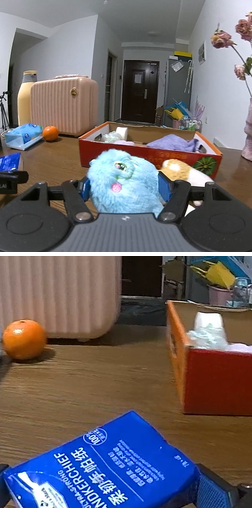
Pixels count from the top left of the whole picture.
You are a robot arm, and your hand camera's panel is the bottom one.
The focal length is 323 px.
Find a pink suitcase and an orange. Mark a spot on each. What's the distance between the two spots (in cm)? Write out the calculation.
Pink suitcase: at (30, 262), depth ≈ 45.7 cm
Orange: at (24, 333), depth ≈ 43.7 cm
Difference in the image plane ≈ 11.6 cm
Depth difference = 45.7 - 43.7 = 2.0 cm
Distance = √(difference in the image plane² + depth difference²) = √(11.6² + 2.0²) = 11.8 cm
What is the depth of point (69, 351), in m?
0.489
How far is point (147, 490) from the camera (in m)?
0.123
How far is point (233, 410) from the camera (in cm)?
31.0
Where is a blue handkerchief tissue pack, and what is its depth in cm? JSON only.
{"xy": [103, 482], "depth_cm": 12.8}
